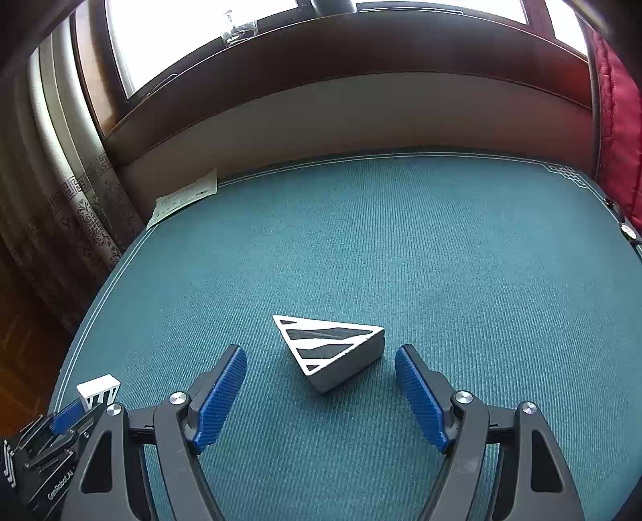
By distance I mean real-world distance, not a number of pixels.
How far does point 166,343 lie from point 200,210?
0.22 m

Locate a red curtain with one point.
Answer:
(618, 120)

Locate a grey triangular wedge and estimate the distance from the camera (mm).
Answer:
(332,348), 109 mm

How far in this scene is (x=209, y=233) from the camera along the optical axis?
10.56 inches

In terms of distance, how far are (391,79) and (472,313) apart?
343mm

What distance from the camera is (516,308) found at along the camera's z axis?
0.409 feet

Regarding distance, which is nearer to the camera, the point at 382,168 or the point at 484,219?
the point at 484,219

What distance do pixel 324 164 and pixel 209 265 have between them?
0.685 ft

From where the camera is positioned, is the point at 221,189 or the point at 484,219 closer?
the point at 484,219

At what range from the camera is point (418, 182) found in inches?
9.48

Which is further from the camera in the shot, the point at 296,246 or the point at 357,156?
the point at 357,156

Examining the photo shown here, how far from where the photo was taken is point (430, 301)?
147 mm

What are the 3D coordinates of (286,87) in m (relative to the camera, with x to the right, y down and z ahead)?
(-0.057, -0.303, 0.295)

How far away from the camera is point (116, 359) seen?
17.1 cm

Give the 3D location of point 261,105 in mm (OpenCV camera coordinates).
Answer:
(-101, -287, 320)

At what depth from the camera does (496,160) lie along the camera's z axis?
9.93 inches

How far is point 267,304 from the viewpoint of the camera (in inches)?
6.92

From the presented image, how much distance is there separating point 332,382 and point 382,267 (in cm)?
9.1

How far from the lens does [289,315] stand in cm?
16.5
